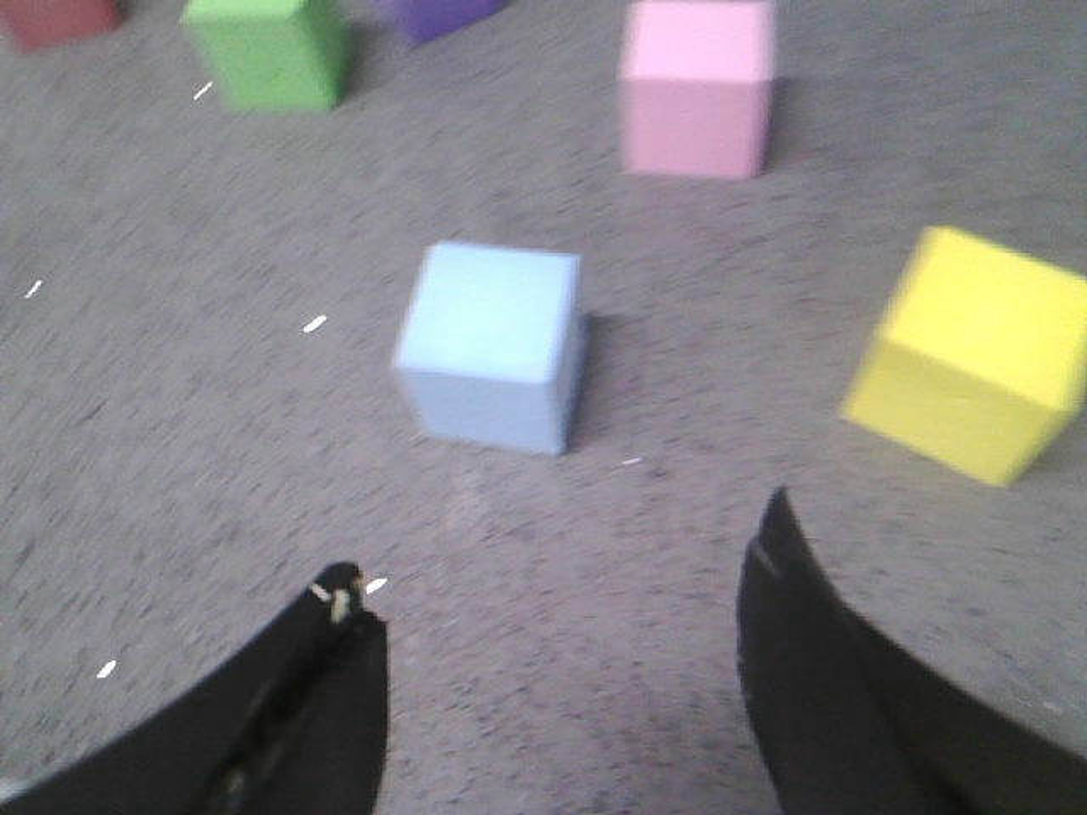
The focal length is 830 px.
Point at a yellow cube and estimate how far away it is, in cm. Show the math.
Pixel: (977, 355)
Endpoints: (935, 459), (1031, 256)
Size in pixels = sqrt((1031 - 935)^2 + (459 - 256)^2) = 225 px
True size: about 8.3 cm
Distance = focal length * true size / size in pixels = 830 * 8.3 / 225 = 30.6 cm
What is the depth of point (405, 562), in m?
0.327
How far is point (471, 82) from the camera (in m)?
0.477
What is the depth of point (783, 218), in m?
0.406
